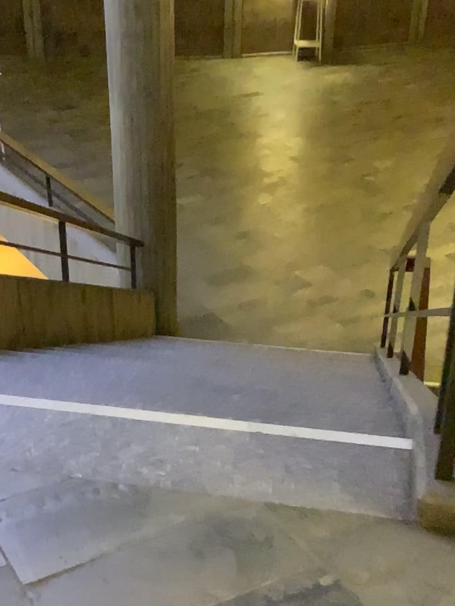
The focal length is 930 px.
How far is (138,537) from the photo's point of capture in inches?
80.6

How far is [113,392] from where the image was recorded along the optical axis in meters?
2.97

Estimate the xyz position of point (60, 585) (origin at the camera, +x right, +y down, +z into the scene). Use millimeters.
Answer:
(-351, 593, 1893)

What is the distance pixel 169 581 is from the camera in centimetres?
192

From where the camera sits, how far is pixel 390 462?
91.0 inches

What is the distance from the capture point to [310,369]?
3.86m

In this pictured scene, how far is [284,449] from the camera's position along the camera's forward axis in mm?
2349

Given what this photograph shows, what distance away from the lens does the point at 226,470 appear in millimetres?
2264

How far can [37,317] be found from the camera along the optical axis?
4.65 m

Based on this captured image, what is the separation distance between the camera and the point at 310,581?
1935mm
